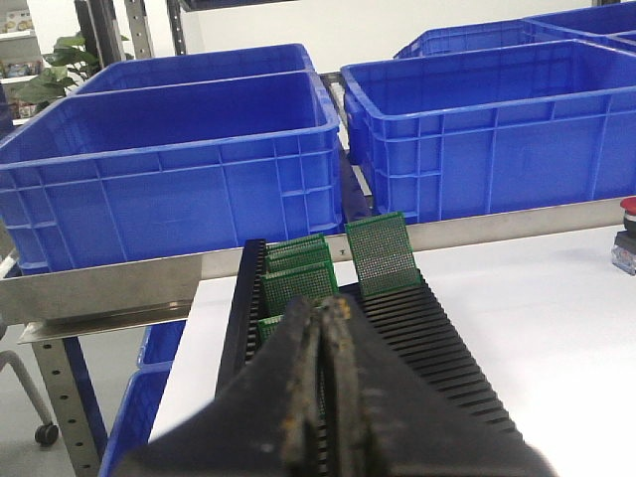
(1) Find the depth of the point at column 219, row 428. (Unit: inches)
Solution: 2.5
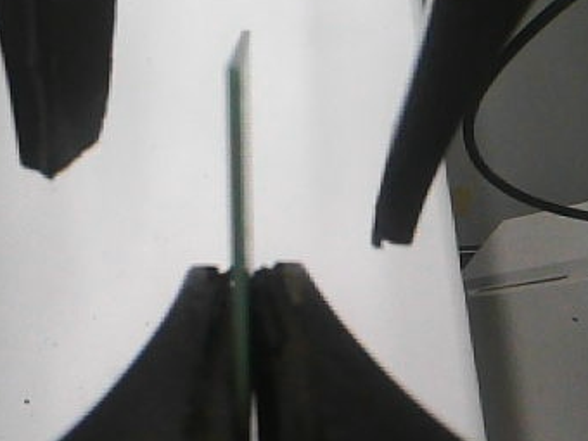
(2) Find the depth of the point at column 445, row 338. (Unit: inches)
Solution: 13.2
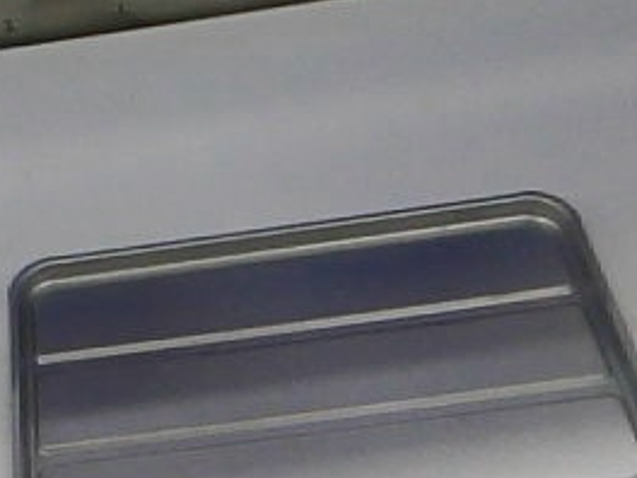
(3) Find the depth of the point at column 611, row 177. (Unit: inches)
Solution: 20.9
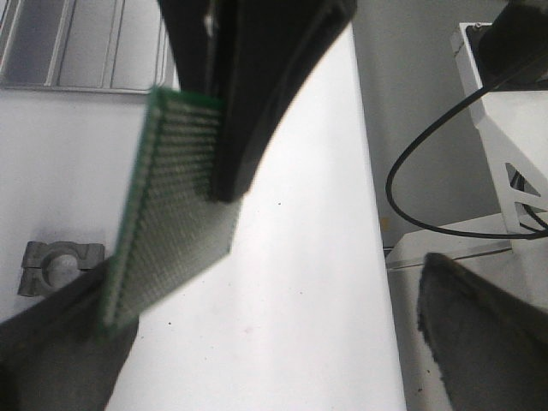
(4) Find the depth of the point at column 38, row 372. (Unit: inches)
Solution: 2.6
